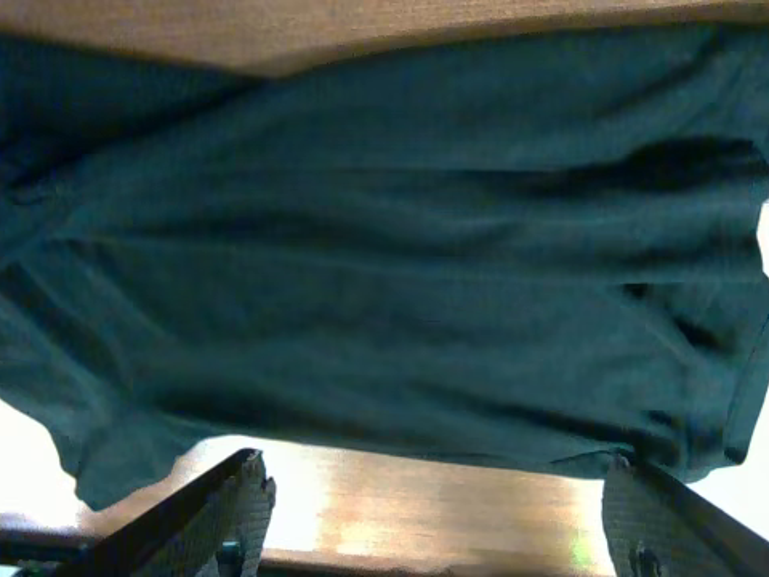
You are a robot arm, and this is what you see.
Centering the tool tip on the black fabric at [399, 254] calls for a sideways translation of one inch left.
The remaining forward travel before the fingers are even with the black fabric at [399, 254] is nine inches.
